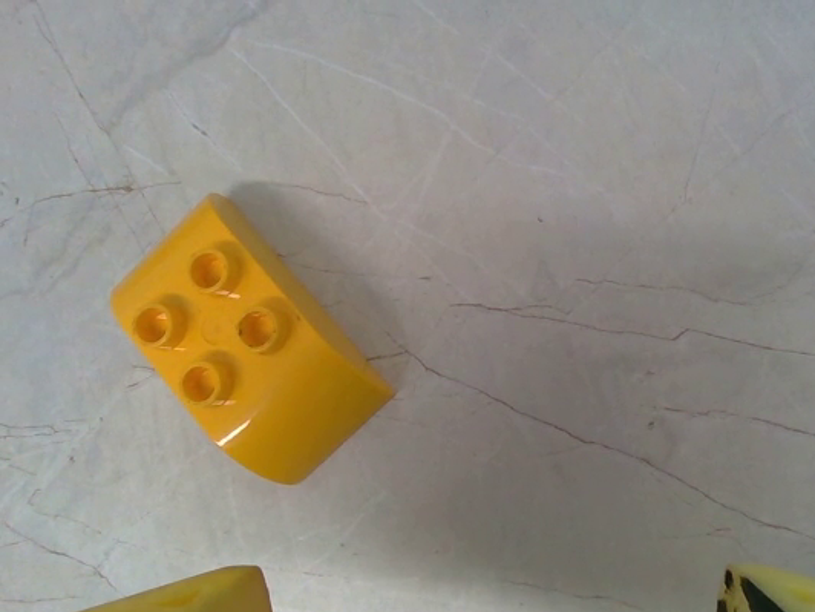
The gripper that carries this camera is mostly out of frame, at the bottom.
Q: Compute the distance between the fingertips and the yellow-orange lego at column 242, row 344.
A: 0.068m
